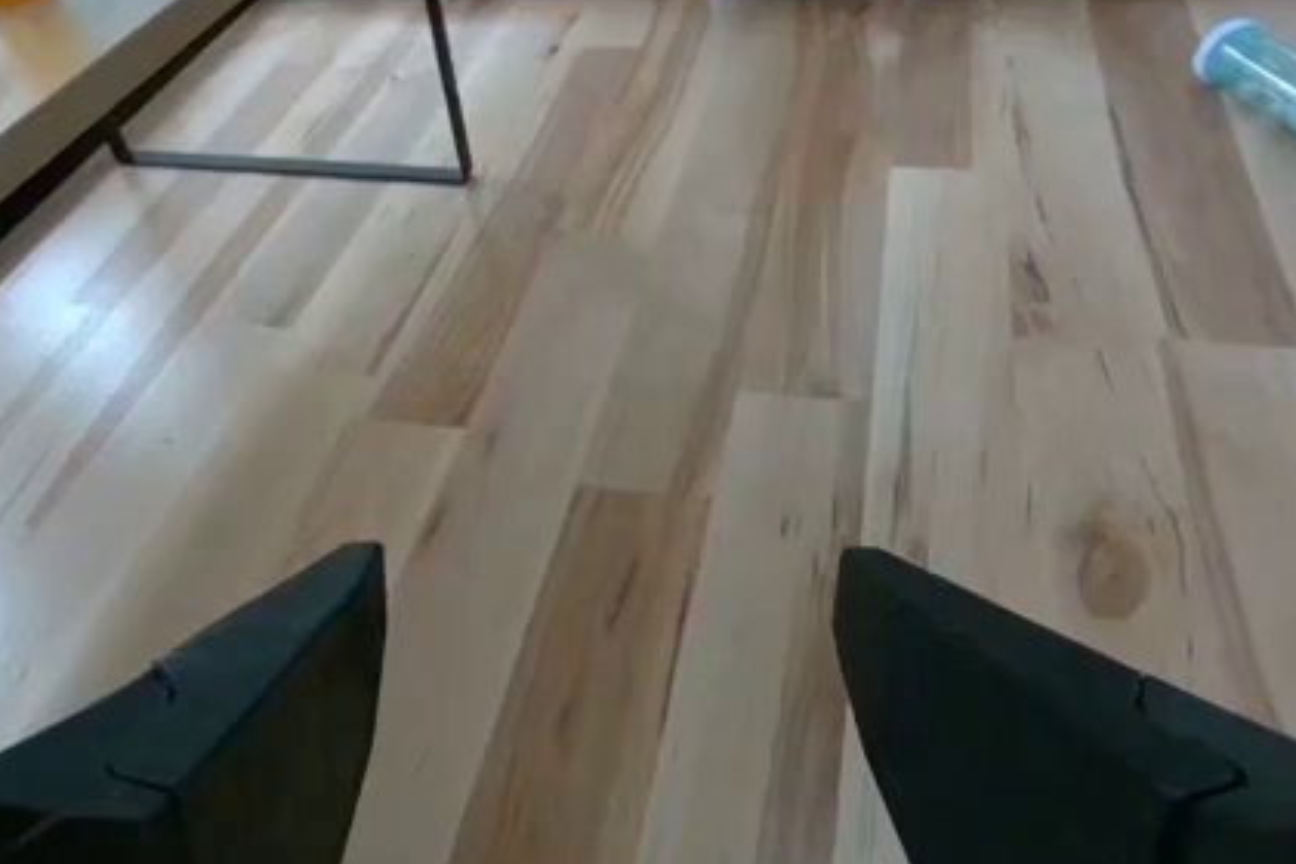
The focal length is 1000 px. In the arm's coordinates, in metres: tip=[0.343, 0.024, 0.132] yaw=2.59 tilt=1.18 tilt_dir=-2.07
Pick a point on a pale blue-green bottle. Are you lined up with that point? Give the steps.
Pale blue-green bottle: pixel (1251, 63)
Where the gripper would land, going straight down: below the image
Offset right in the image ~ 0.270 m
Offset up in the image ~ 0.333 m
Image right, in the arm's axes = (cos(yaw), sin(yaw)) = (cos(2.59), sin(2.59)) = (-0.852, 0.524)
Image up, in the arm's axes = (-sin(yaw), cos(yaw)) = (-0.524, -0.852)
Move = offset right * image right + offset up * image up = 0.270 * (-0.852, 0.524) + 0.333 * (-0.524, -0.852) = (-0.405, -0.142) m
New position = tip + move = (0.343, 0.024) + (-0.405, -0.142) = (-0.062, -0.118) m
Length of the move = sqrt((-0.405)**2 + (-0.142)**2) = 0.429 m
Lined up (within 0.02 m)? 0.429 >= 0.02, so no
